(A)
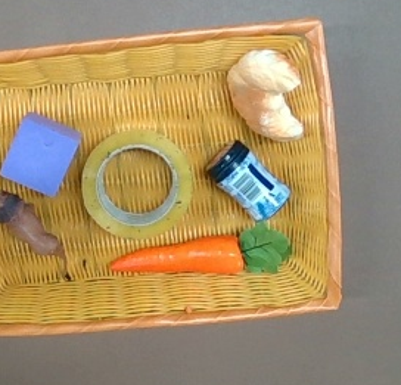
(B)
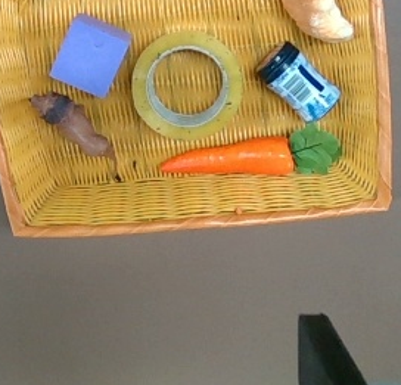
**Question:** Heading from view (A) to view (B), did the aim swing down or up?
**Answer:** down

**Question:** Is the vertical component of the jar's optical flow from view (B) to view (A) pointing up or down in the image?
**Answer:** down

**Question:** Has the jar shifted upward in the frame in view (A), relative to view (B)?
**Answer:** no

